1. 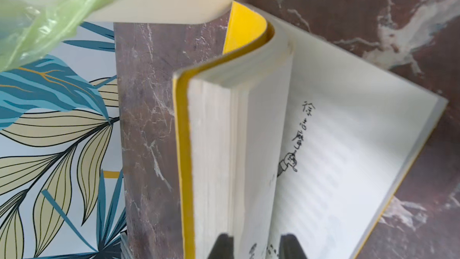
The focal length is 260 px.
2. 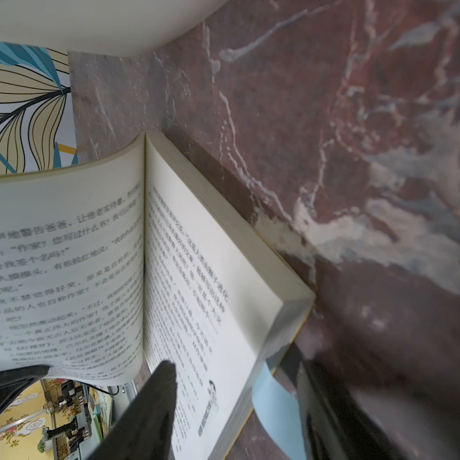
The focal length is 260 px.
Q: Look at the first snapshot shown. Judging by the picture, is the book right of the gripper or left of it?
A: Right
